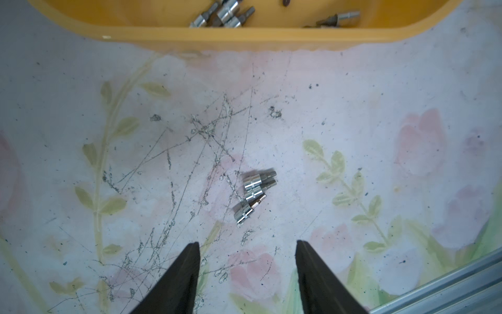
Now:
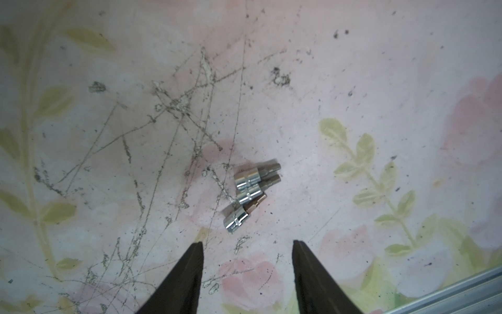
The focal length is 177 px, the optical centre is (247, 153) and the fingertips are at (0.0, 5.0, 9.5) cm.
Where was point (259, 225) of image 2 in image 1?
[261, 221]
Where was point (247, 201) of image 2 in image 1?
[252, 199]
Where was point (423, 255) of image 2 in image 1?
[397, 253]
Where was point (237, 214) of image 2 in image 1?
[244, 210]
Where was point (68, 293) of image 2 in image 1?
[107, 277]
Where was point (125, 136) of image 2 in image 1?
[169, 150]
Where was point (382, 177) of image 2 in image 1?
[353, 183]
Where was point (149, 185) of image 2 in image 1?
[181, 186]
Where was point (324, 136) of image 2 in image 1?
[307, 152]
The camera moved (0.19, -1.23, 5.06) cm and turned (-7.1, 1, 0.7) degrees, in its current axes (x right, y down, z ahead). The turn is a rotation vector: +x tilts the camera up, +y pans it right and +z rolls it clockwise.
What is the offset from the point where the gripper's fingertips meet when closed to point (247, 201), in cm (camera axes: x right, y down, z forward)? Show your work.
Same point in image 1: (252, 199)
Lens distortion: small
Corrected for the turn = (252, 199) rotated by (7.1, -1, -0.7) degrees = (249, 176)
Shift in y = 176 - 201 = -25 px
Pixels from centre = 176 - 153 = 23 px
Depth = (focal length * move down - pixels from centre * move ahead) / shift = (177 * (-1.23) - 23 * 5.06) / (-25) = (-217.71 - 116.38) / (-25) = -334.09 / (-25) = 13.4 cm
Right of the camera ~ 0.0 cm
Down from the camera ~ 3.4 cm
From the fingertips = (right, down, depth) - fingertips = (0.0, 3.4, 13.4) - (0.0, 5.0, 9.5) = (0.0, -1.6, 3.9) cm
Between the fingers? no
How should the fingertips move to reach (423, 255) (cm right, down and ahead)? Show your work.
Same point in image 1: (397, 253)
Lens distortion: small
Corrected for the turn = (397, 253) rotated by (7.1, -1, -0.7) degrees = (384, 223)
Shift in x = 384 - 423 = -39 px
Pixels from centre = 384 - 247 = 137 px
Depth = (focal length * move right - pixels from centre * move ahead) / shift = (177 * 0.19 - 137 * 5.06) / (-39) = (33.63 - 693.22) / (-39) = -659.59 / (-39) = 16.9 cm
Right of the camera ~ 16.9 cm
Down from the camera ~ 9.2 cm
From the fingertips = (right, down, depth) - fingertips = (16.9, 9.2, 16.9) - (0.0, 5.0, 9.5) = (16.9, 4.2, 7.4) cm
Between the fingers? no
